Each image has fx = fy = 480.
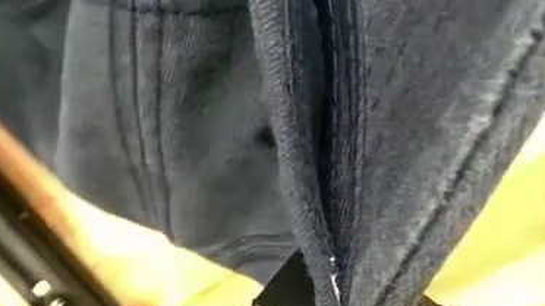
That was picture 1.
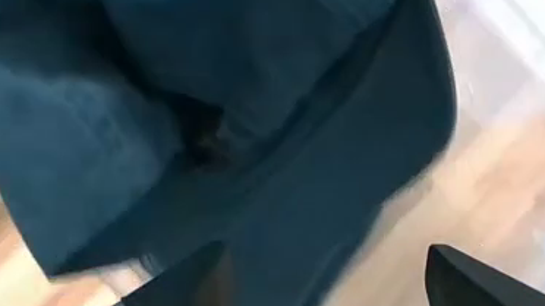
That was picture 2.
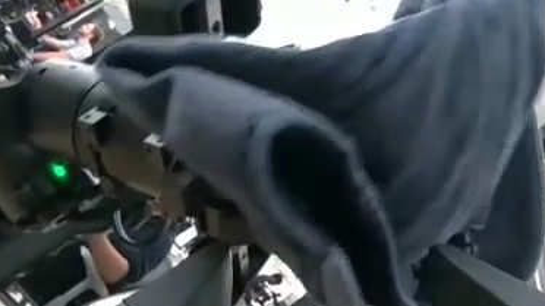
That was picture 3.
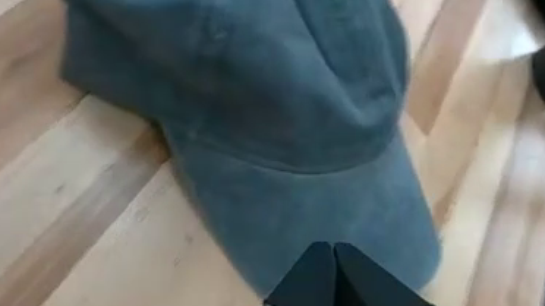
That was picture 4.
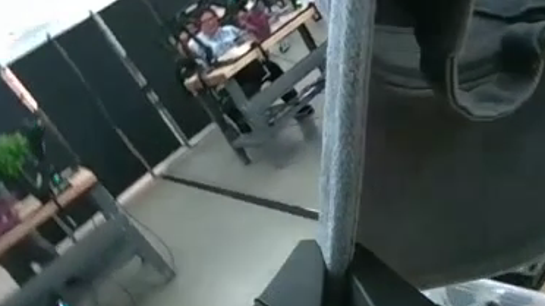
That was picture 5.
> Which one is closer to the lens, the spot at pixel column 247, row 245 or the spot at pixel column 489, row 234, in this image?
Going with the spot at pixel column 489, row 234.
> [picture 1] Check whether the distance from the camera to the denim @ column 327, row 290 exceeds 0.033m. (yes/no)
Yes
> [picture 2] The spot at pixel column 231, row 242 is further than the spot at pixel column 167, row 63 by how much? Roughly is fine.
By about 0.03m.
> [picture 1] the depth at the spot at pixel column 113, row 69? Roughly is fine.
0.16m from the camera.
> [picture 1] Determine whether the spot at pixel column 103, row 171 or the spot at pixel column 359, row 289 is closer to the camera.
It's the spot at pixel column 359, row 289.
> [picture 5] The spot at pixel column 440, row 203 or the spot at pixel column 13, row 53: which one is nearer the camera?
The closer one is the spot at pixel column 440, row 203.
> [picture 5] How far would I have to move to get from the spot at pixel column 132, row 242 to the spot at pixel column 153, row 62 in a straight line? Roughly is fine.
That's roughly 1.93m.
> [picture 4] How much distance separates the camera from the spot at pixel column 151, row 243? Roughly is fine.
0.21m or so.
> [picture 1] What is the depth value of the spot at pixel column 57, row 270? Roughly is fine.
The camera is 0.21m from the spot at pixel column 57, row 270.
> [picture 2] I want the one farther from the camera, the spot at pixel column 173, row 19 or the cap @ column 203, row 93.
The cap @ column 203, row 93, by depth.
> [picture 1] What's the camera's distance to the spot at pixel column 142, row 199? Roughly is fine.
Depth: 0.18m.
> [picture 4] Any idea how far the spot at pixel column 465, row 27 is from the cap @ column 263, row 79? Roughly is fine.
Close to 0.32m.
